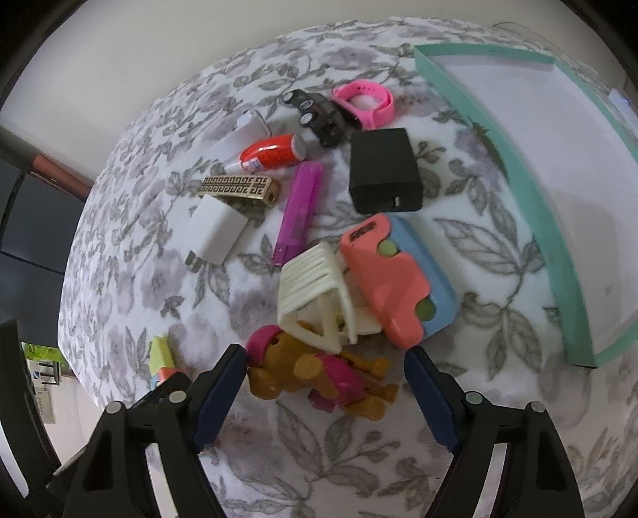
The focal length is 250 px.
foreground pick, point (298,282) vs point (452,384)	point (452,384)
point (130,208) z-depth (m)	0.26
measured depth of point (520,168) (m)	0.10
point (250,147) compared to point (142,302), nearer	point (250,147)
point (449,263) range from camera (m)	0.13
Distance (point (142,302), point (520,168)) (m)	0.33
